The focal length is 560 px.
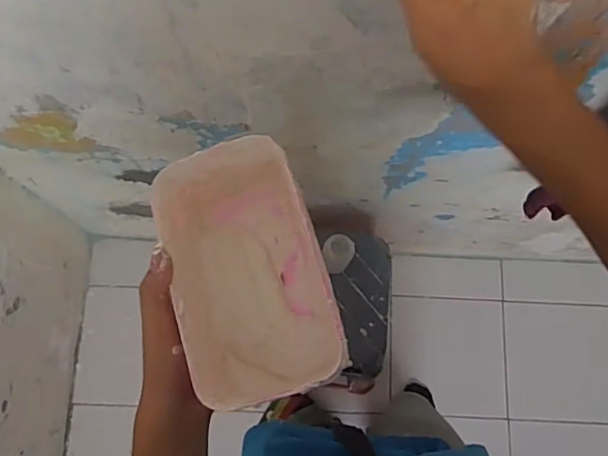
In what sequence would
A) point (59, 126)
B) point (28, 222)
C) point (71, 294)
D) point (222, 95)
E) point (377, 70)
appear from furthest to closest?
point (71, 294) > point (28, 222) > point (59, 126) > point (222, 95) > point (377, 70)

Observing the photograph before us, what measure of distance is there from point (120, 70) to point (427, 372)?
117.3 cm

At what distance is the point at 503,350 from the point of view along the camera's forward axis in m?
1.470

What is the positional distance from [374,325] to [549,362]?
644 mm

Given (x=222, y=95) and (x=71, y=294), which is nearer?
(x=222, y=95)

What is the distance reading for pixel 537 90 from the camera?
36.8 centimetres

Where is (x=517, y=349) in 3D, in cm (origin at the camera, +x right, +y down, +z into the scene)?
(55.5, 31.5, 145.2)

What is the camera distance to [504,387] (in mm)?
1457

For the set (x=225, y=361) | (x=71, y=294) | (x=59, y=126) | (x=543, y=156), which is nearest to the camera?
(x=543, y=156)

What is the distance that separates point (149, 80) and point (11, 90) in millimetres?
195

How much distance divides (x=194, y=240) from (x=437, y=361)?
1201 mm

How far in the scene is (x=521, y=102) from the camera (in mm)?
377

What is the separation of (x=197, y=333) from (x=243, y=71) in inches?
13.10

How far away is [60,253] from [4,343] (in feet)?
0.900

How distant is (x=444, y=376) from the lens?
151.0cm

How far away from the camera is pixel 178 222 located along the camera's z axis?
1.479 feet

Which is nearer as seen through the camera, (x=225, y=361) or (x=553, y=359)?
(x=225, y=361)

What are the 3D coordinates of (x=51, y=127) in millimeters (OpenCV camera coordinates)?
(-376, -149, 828)

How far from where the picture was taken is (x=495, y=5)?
34.7cm

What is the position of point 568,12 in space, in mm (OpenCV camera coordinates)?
(245, -200, 520)

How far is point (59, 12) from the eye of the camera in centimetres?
57.2

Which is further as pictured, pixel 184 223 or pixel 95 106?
pixel 95 106

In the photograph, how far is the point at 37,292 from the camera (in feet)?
3.785
